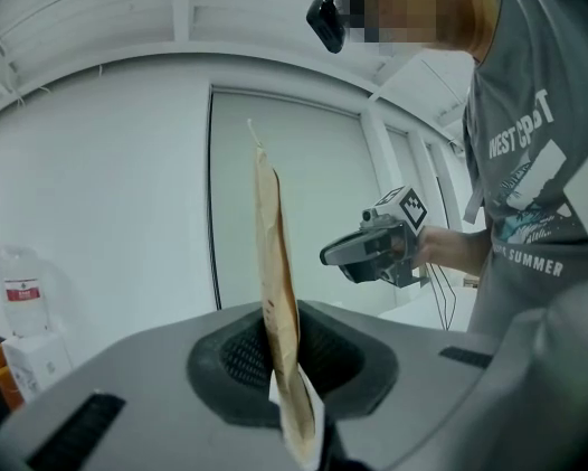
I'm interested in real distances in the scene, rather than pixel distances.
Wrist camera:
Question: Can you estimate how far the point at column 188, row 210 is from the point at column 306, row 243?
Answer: 78.0 cm

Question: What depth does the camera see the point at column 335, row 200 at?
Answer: 133.4 cm

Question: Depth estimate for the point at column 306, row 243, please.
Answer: 119.1 cm

